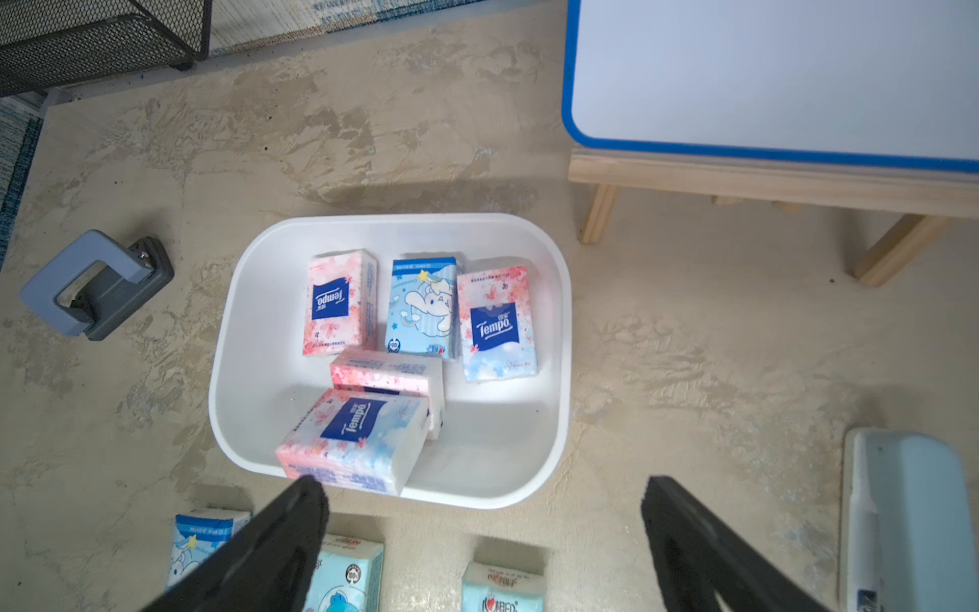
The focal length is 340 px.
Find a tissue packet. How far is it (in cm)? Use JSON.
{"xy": [494, 294], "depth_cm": 25.1}
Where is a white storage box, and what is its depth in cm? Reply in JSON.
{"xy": [260, 373], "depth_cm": 27.4}
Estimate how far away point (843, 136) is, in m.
0.162
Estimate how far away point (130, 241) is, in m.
0.378
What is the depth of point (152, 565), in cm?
29.7
